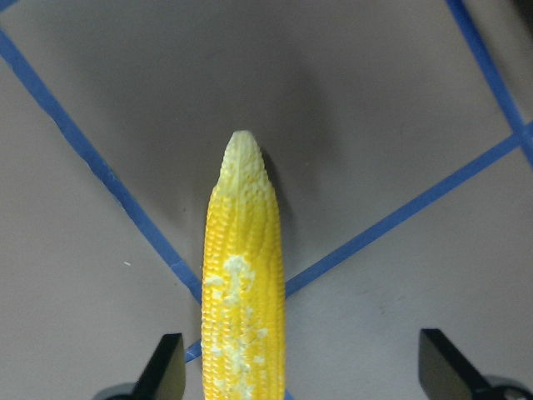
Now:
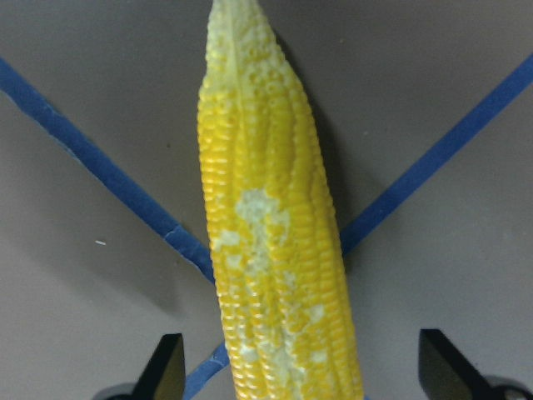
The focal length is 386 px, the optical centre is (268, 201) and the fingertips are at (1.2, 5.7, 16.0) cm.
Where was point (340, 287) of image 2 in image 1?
[278, 320]
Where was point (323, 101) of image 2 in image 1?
[289, 198]
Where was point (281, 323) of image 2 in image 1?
[240, 336]
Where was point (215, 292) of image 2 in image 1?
[200, 309]
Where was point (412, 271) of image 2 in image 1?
[331, 313]
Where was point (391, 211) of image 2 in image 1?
[323, 273]
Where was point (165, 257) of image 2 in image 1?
[168, 280]
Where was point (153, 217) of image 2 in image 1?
[165, 252]
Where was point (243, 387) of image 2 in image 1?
[209, 371]
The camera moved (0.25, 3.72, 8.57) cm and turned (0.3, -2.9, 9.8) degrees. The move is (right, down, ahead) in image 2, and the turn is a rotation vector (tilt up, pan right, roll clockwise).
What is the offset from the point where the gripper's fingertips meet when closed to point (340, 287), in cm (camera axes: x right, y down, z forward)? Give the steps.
Same point in image 1: (278, 320)
Lens distortion: small
Without the rotation = (278, 320) rotated by (-0.3, 2.9, -9.8) degrees = (318, 318)
Disparity in y = 318 − 287 = 31 px
Pixels from centre = 318 − 201 = 117 px
Depth = (focal length × move down − pixels from centre × move ahead) / disparity = (386 × 3.72 − 117 × 8.57) / 31 = (1435.92 − 1002.69) / 31 = 433.23 / 31 = 14.0 cm
Right of the camera = (x − centre x) × depth / focal length = (340 − 268) × 14.0 / 386 = 2.6 cm
Down from the camera = (y − centre y) × depth / focal length = (287 − 201) × 14.0 / 386 = 3.1 cm
From the fingertips = (right, down, depth) − fingertips = (2.6, 3.1, 14.0) − (1.2, 5.7, 16.0) = (1.4, -2.6, -2.0) cm
Between the fingers? no
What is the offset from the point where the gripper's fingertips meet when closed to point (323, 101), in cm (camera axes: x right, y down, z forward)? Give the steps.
Same point in image 1: (289, 198)
Lens distortion: small
Without the rotation = (289, 198) rotated by (-0.3, 2.9, -9.8) degrees = (308, 195)
Disparity in y = 195 − 101 = 94 px
Pixels from centre = 195 − 201 = -6 px
Depth = (focal length × move down − pixels from centre × move ahead) / disparity = (386 × 3.72 − (-6) × 8.57) / 94 = (1435.92 − (-51.42)) / 94 = 1487.34 / 94 = 15.8 cm
Right of the camera = (x − centre x) × depth / focal length = (323 − 268) × 15.8 / 386 = 2.3 cm
Down from the camera = (y − centre y) × depth / focal length = (101 − 201) × 15.8 / 386 = -4.1 cm
From the fingertips = (right, down, depth) − fingertips = (2.3, -4.1, 15.8) − (1.2, 5.7, 16.0) = (1.1, -9.8, -0.2) cm
Between the fingers? no
